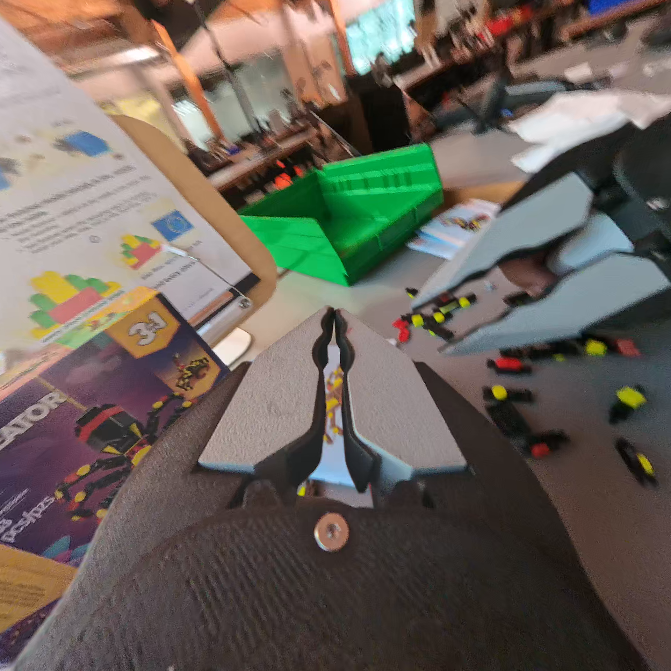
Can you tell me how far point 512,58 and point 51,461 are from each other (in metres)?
6.580

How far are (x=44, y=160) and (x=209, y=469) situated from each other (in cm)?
33.7

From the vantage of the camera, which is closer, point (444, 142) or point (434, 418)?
point (434, 418)

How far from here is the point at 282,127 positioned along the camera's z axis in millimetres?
4668

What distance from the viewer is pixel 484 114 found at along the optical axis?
568 mm

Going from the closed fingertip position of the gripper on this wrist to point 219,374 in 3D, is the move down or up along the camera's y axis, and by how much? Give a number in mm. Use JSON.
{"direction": "down", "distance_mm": 46}

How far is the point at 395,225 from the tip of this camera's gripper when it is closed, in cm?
26.6

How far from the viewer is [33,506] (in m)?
0.155

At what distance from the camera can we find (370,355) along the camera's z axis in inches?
3.87

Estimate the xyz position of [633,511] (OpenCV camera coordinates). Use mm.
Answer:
(142, 84, 134)

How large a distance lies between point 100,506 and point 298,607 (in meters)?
0.211

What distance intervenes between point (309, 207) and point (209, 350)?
472 mm

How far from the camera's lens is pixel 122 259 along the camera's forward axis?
0.257 meters

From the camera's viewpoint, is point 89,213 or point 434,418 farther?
point 89,213

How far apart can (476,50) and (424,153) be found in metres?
3.939

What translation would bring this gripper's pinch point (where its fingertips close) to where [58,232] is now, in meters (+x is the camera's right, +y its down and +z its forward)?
(-0.232, -0.071, 0.085)

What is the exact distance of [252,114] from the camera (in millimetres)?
4783

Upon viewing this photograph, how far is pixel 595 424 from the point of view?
165 millimetres

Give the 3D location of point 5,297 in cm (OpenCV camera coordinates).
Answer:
(-25.0, -2.8, 21.3)

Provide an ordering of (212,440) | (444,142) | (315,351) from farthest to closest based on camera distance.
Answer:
(444,142) → (315,351) → (212,440)

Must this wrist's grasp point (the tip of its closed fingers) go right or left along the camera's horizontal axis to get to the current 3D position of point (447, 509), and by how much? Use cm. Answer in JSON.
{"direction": "right", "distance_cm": 2.3}

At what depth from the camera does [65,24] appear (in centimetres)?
420.5

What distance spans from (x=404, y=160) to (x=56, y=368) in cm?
45.9

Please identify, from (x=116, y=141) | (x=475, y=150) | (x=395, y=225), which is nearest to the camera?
(x=116, y=141)

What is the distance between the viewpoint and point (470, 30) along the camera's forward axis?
9.611 feet

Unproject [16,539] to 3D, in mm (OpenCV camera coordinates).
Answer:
(-173, 111, 153)

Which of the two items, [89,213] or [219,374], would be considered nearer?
[219,374]
